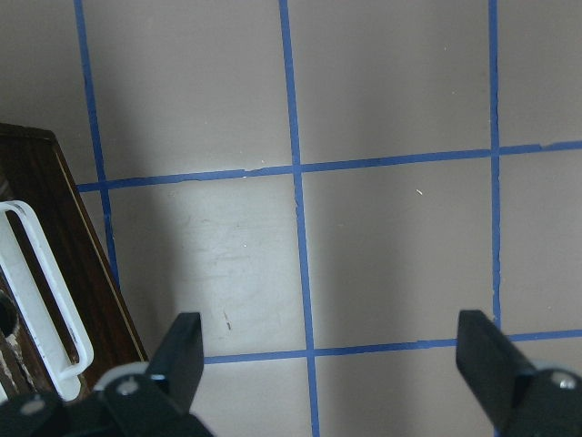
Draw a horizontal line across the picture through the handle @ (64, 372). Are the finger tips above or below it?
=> above
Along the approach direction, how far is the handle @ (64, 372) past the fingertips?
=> 18.3 cm
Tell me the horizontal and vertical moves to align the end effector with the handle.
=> left 22.2 cm / down 14.0 cm
